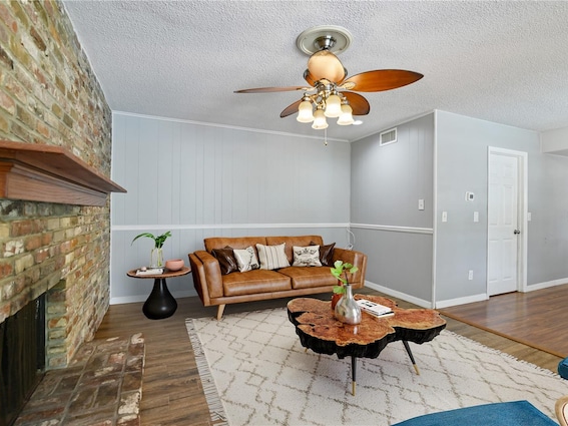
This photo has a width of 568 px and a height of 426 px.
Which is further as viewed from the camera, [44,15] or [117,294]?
[117,294]

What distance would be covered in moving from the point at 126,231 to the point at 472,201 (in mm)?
4577

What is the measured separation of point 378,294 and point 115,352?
11.2 feet

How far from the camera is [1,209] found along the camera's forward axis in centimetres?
114

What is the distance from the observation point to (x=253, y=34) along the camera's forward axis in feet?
7.05

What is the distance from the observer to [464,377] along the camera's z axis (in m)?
2.11

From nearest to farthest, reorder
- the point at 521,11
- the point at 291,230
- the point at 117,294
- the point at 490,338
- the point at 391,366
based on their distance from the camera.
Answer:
the point at 521,11, the point at 391,366, the point at 490,338, the point at 117,294, the point at 291,230

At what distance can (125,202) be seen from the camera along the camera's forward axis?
4.05 metres

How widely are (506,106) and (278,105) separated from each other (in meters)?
2.68

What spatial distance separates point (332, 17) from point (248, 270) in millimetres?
2769

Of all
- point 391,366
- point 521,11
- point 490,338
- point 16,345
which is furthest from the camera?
point 490,338

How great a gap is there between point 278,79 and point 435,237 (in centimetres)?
259

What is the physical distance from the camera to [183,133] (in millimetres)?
4290

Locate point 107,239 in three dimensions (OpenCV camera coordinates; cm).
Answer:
(-211, 31, 373)

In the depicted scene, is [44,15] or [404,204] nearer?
[44,15]

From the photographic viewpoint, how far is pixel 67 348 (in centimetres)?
188

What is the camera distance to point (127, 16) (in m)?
2.01

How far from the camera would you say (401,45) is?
224cm

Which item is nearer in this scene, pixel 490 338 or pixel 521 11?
pixel 521 11

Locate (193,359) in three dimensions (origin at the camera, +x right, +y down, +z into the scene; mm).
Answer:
(-716, 1169, 2451)

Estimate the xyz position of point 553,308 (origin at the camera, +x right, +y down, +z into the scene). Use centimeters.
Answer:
(334, 118, 360)

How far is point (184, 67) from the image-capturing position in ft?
8.82

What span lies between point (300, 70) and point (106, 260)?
3.08 metres
